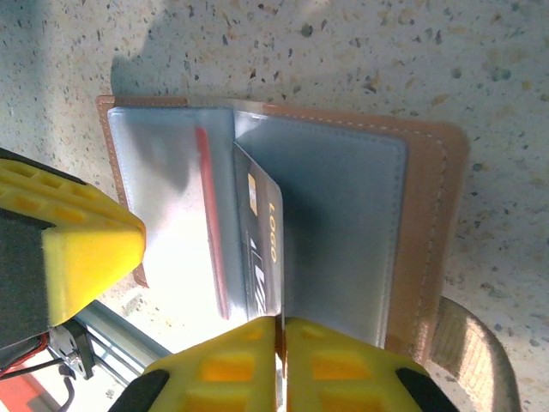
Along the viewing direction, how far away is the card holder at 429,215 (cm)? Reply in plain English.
Along the camera's viewing axis, the card holder at 429,215 is 9 cm out.
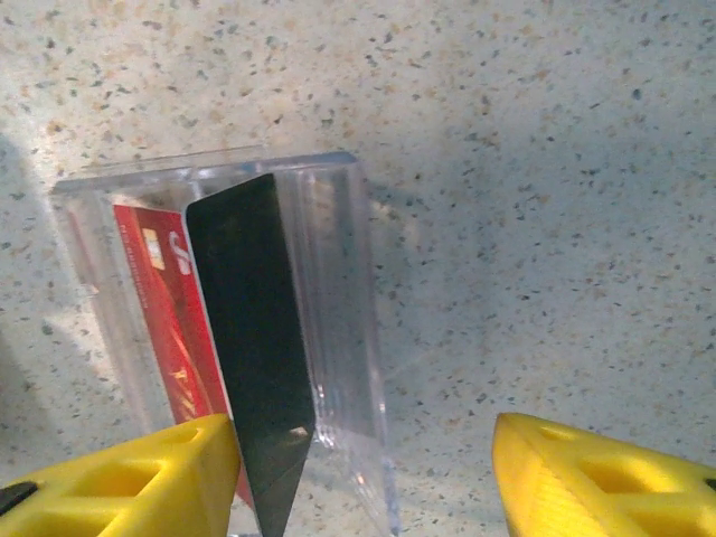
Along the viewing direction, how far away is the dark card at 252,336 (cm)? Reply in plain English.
Along the camera's viewing axis, the dark card at 252,336 is 10 cm out.
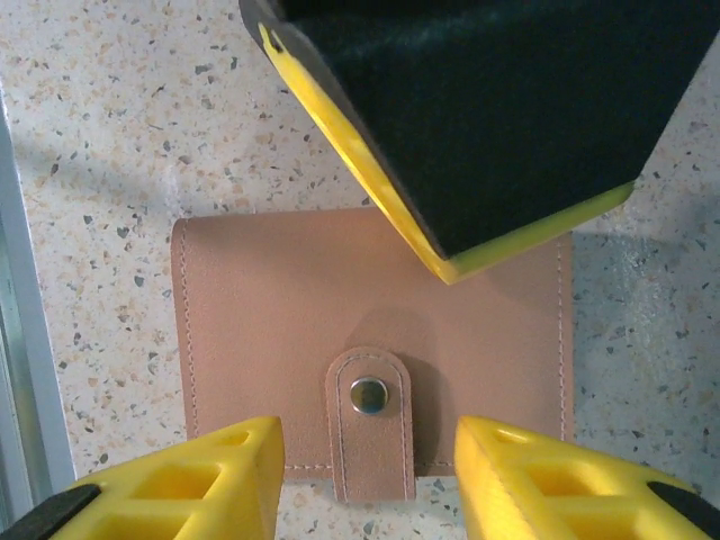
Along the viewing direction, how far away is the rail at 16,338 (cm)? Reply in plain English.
Along the camera's viewing axis, the rail at 16,338 is 14 cm out.
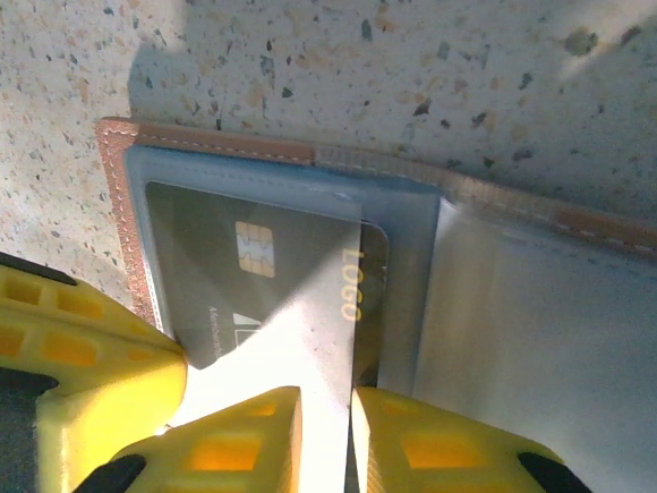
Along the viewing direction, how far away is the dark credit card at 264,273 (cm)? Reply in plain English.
Along the camera's viewing axis, the dark credit card at 264,273 is 9 cm out.
